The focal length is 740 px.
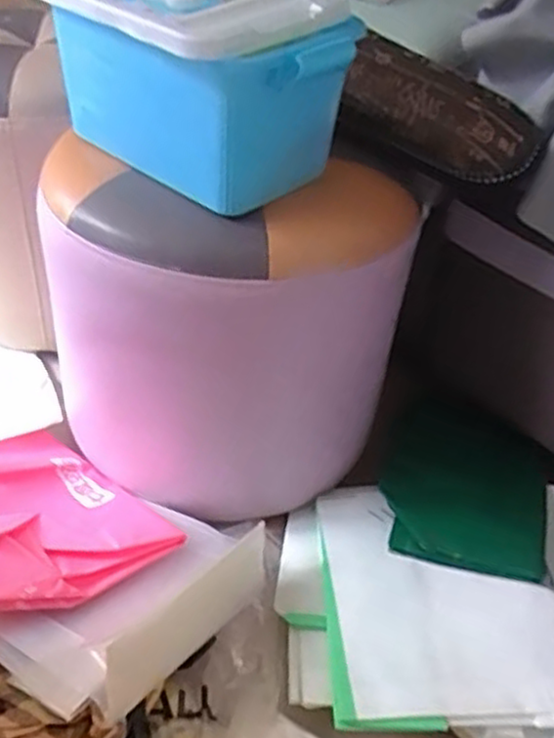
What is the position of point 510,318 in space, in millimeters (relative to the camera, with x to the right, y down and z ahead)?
(253, -54, 807)

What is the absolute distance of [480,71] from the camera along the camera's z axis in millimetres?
683

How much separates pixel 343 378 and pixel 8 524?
341 millimetres

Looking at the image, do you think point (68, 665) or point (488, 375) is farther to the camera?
point (488, 375)

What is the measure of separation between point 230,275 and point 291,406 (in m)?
0.142

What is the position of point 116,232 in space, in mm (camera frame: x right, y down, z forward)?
(-136, -115, 625)

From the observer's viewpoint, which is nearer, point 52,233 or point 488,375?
point 52,233

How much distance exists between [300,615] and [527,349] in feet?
1.238

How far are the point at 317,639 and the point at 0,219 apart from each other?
1.972 ft

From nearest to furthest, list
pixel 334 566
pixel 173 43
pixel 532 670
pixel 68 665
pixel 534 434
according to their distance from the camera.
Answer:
pixel 173 43, pixel 68 665, pixel 532 670, pixel 334 566, pixel 534 434

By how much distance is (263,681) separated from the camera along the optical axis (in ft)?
2.106

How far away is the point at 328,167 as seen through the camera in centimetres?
68.6

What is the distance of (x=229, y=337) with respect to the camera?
622 mm

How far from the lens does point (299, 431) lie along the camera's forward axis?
0.703 metres

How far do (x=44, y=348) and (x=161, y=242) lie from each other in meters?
0.433

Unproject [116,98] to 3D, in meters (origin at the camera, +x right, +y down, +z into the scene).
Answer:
(-0.133, -0.224, 0.613)

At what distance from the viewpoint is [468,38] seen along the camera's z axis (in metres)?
0.676

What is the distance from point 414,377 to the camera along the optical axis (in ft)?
3.096

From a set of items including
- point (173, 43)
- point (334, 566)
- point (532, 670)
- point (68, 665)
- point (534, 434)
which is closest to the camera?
point (173, 43)

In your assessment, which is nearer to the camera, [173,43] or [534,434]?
[173,43]

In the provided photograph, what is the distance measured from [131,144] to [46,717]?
0.467 m

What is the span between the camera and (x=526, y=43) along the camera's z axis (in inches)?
24.98

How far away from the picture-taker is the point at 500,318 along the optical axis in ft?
2.682
